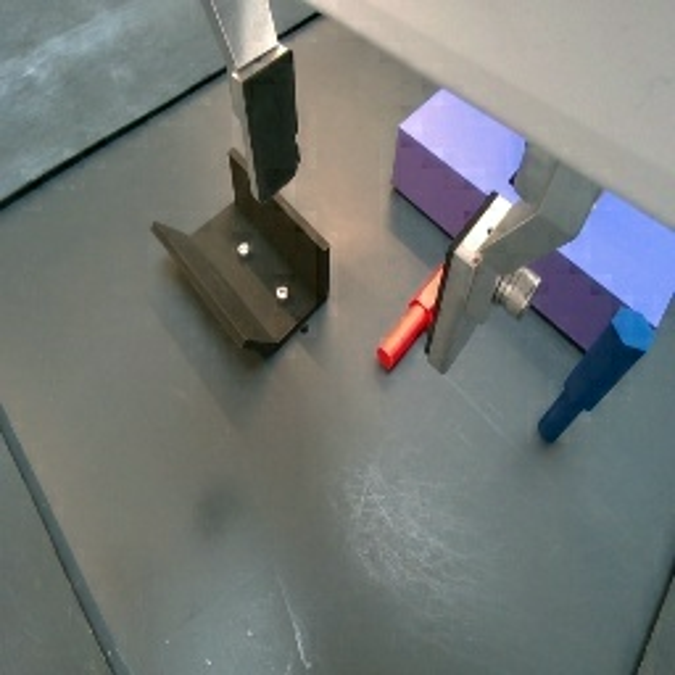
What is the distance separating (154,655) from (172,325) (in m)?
0.18

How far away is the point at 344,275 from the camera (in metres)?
0.36

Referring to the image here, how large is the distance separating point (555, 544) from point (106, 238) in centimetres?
40.6

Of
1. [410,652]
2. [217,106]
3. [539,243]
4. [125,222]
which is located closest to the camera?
[539,243]

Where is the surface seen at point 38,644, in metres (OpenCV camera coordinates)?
(-0.158, 0.125, 0.221)

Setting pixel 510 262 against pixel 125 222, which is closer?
pixel 510 262

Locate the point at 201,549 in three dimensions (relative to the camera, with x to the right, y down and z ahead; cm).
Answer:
(-8.3, 10.3, 26.4)

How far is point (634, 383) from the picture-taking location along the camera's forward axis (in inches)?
12.74

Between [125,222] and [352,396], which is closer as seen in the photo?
[352,396]

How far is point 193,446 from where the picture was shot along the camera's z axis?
11.54 inches

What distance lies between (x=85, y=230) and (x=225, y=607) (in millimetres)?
285

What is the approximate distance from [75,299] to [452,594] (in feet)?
1.11

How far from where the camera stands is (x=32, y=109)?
39.6cm

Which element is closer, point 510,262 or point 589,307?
point 510,262

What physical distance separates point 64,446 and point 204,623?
0.461 ft

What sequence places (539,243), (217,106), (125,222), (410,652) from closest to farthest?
(539,243), (410,652), (125,222), (217,106)

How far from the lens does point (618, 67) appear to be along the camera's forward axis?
0.198 feet

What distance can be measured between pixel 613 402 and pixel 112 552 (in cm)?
37.0

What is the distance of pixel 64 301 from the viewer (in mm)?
343

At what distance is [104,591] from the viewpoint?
0.25 m

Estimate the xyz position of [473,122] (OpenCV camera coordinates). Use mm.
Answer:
(129, -146, 370)

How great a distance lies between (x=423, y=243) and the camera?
38.0cm

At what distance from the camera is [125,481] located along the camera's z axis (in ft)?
0.92
